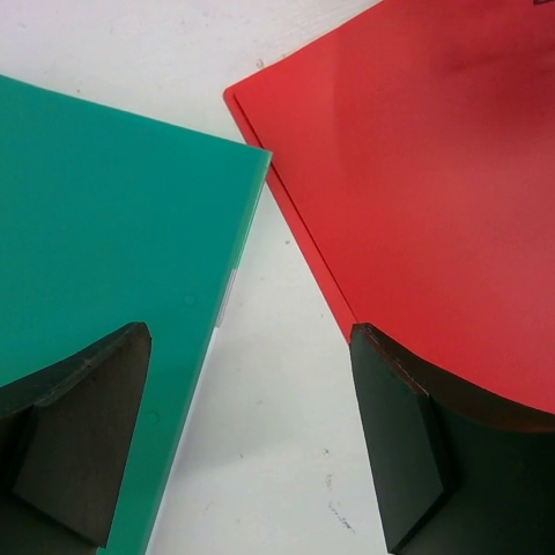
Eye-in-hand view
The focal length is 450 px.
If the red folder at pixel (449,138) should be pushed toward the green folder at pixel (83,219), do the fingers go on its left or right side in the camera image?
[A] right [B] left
A
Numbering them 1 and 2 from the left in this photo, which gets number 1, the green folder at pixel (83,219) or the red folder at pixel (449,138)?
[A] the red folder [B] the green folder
B
